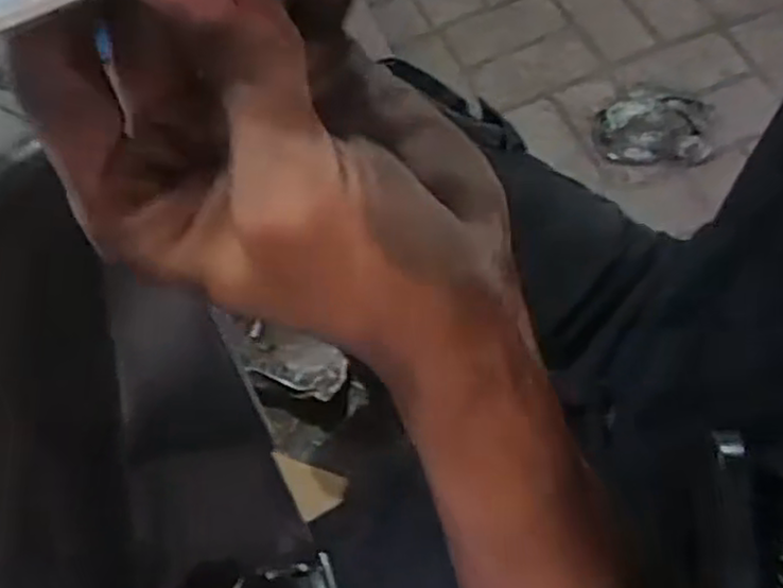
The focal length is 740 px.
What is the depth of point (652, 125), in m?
1.147
